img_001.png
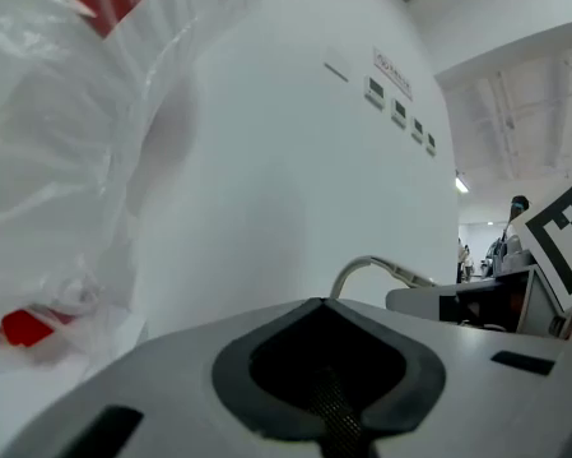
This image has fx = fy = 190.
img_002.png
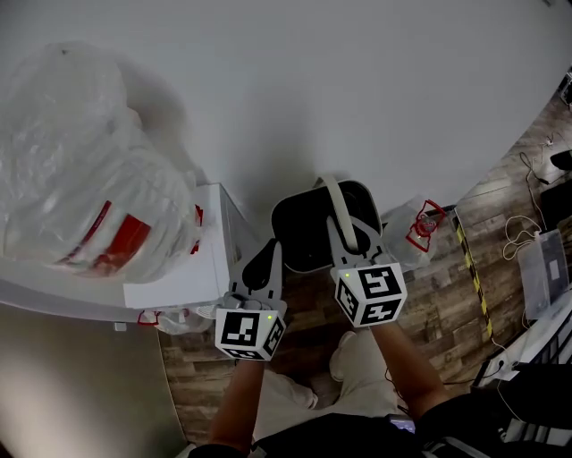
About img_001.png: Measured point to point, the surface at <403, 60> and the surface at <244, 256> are 106.5 cm apart.
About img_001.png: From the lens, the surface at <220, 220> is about 29.2 cm away.
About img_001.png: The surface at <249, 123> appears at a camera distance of 30.8 cm.
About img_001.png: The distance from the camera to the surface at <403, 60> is 59.5 cm.
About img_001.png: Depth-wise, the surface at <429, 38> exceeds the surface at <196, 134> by 50.9 cm.
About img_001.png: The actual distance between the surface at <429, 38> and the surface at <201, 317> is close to 202.2 cm.
